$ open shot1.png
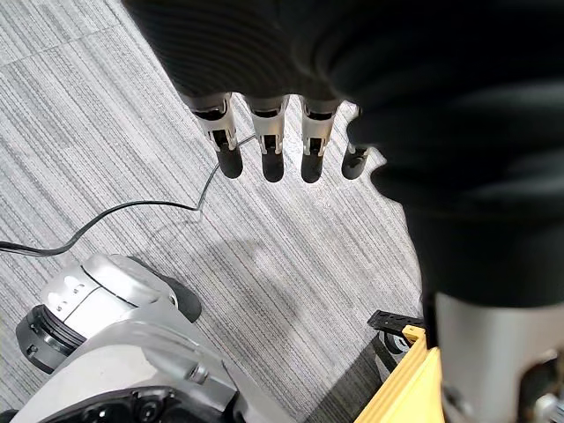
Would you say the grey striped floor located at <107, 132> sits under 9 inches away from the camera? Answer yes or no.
no
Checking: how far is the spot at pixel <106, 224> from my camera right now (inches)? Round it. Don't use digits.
twenty inches
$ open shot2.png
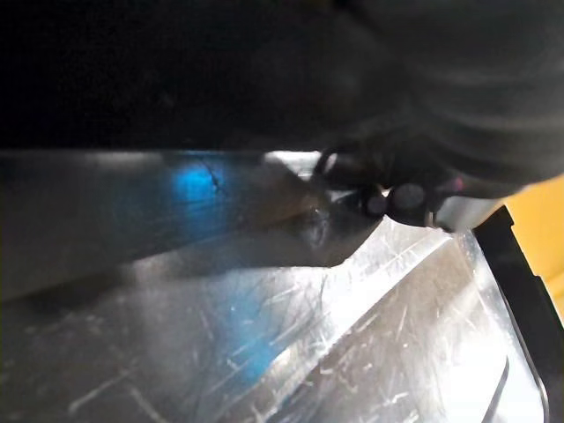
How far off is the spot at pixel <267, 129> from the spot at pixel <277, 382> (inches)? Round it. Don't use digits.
two inches
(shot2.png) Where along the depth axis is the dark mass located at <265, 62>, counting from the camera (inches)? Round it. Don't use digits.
two inches
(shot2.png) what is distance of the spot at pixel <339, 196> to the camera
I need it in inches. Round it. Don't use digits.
three inches
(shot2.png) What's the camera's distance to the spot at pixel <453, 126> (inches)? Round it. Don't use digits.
two inches
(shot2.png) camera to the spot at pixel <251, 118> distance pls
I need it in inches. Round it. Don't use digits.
two inches
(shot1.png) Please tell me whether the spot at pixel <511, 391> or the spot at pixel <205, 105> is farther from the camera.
the spot at pixel <205, 105>
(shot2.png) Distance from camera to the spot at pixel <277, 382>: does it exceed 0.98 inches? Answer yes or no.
yes
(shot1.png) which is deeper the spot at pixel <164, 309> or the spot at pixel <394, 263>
the spot at pixel <394, 263>
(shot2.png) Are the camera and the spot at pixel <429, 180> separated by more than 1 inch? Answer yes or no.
yes
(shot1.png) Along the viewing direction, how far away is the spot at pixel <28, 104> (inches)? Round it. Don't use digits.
nineteen inches
